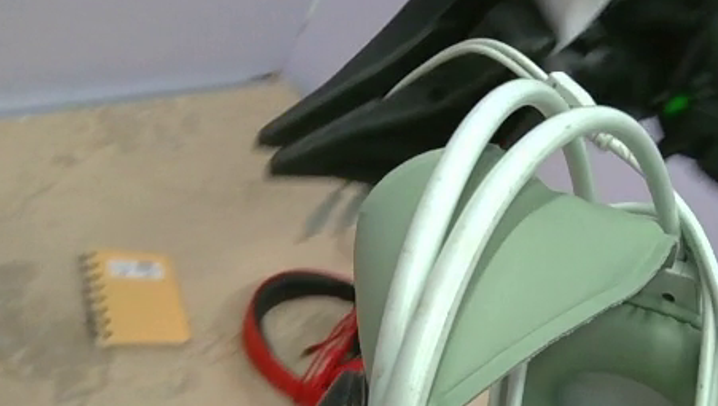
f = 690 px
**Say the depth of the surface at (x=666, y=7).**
~0.310 metres.

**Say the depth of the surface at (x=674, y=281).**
~0.202 metres.

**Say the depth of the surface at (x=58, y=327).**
~0.603 metres.

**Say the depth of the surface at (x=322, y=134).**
~0.298 metres.

